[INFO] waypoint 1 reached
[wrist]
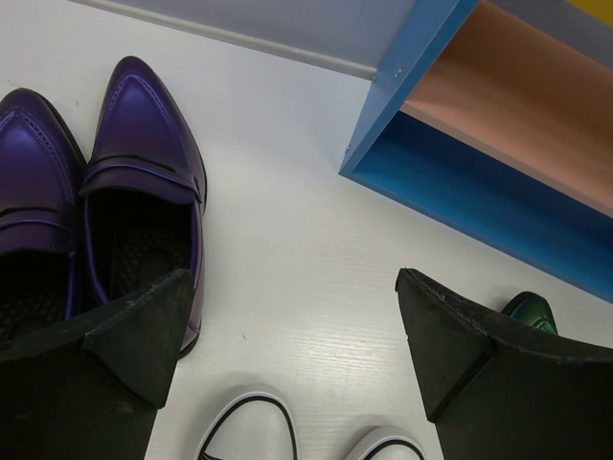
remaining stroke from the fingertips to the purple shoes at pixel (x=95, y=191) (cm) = 12.7
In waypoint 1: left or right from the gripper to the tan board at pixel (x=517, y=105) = right
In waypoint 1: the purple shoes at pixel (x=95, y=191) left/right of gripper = left
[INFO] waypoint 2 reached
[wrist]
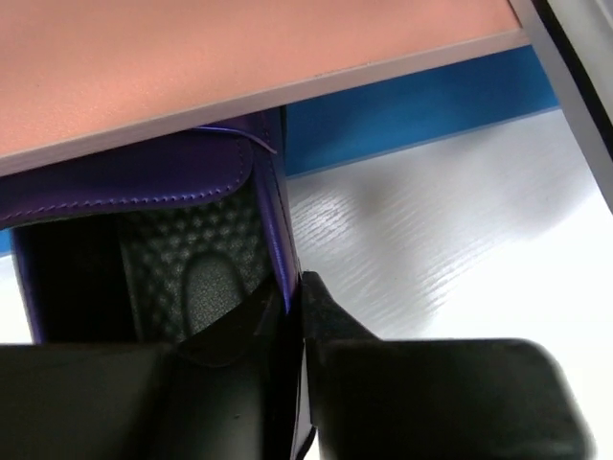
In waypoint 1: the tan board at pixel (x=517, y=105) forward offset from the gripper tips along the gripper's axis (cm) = 24.4
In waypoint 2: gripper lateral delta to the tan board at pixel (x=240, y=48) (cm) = left: 1.0
